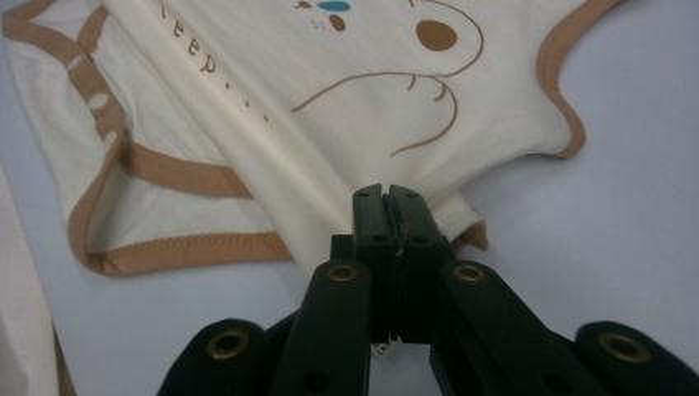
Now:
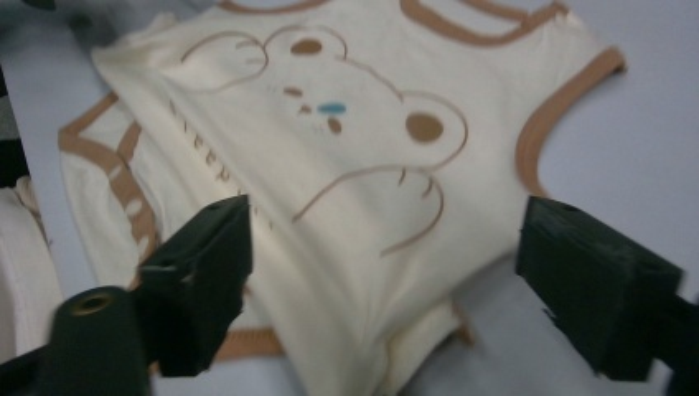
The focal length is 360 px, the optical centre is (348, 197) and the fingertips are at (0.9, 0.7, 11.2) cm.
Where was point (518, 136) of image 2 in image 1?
[539, 46]
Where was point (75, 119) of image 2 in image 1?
[24, 3]
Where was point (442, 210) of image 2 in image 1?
[456, 115]
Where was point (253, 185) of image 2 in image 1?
[244, 77]
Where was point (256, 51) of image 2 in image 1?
out of view
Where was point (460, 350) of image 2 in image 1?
[470, 255]
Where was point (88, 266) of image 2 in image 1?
[43, 161]
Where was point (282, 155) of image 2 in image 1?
[278, 49]
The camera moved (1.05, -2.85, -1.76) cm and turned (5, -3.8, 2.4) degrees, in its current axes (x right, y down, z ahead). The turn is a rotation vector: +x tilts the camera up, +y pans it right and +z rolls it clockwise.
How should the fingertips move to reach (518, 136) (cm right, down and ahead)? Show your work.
Same point in image 1: (539, 46)
Lens distortion: small
With the camera's turn undone = (539, 46) rotated by (-5, 3.8, -2.4) degrees = (558, 69)
Shift in y = 69 - 136 = -67 px
Pixels from centre = 69 - 197 = -128 px
Depth = (focal length * move down - pixels from centre * move ahead) / shift = (360 * (-2.85) - (-128) * (-1.76)) / (-67) = (-1026 - 225.28) / (-67) = -1251.28 / (-67) = 18.7 cm
Right of the camera = (x - centre x) * depth / focal length = (518 - 348) * 18.7 / 360 = 8.8 cm
Down from the camera = (y - centre y) * depth / focal length = (136 - 197) * 18.7 / 360 = -3.2 cm
Offset = (right, down, depth) - fingertips = (8.8, -3.2, 18.7) - (0.9, 0.7, 11.2) = (7.9, -3.9, 7.5) cm
Is that point where the fingertips would close? no
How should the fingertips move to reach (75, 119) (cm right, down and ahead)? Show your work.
Same point in image 1: (24, 3)
Lens distortion: small
With the camera's turn undone = (24, 3) rotated by (-5, 3.8, -2.4) degrees = (70, 63)
Shift in y = 63 - 119 = -56 px
Pixels from centre = 63 - 197 = -134 px
Depth = (focal length * move down - pixels from centre * move ahead) / shift = (360 * (-2.85) - (-134) * (-1.76)) / (-56) = (-1026 - 235.84) / (-56) = -1261.84 / (-56) = 22.5 cm
Right of the camera ~ -17.3 cm
Down from the camera ~ -5.0 cm
Offset = (right, down, depth) - fingertips = (-17.3, -5.0, 22.5) - (0.9, 0.7, 11.2) = (-18.2, -5.7, 11.3) cm
Is that point where the fingertips would close? no
